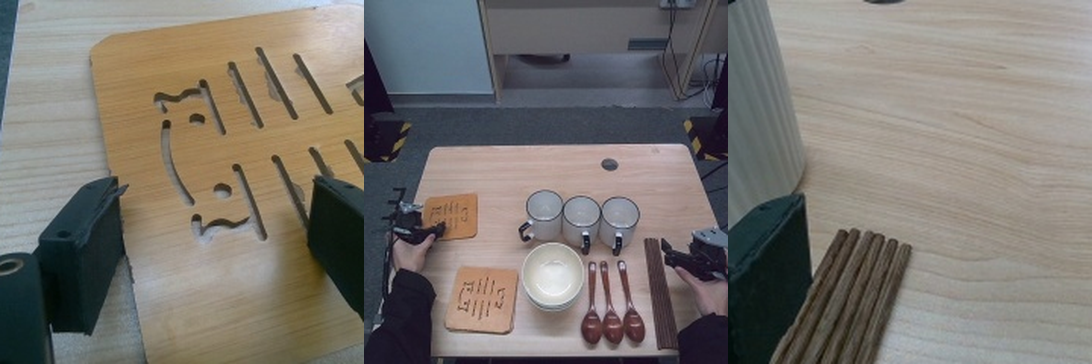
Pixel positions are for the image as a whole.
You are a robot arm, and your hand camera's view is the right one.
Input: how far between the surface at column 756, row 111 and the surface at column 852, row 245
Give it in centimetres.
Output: 6.7 centimetres
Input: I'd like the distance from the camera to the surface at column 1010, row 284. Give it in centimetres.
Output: 16.5 centimetres
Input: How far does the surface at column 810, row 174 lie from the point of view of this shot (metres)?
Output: 0.209 metres
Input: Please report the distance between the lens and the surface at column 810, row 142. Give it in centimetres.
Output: 22.5 centimetres
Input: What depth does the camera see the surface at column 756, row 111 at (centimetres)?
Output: 15.2 centimetres
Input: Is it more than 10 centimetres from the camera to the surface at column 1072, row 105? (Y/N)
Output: Y
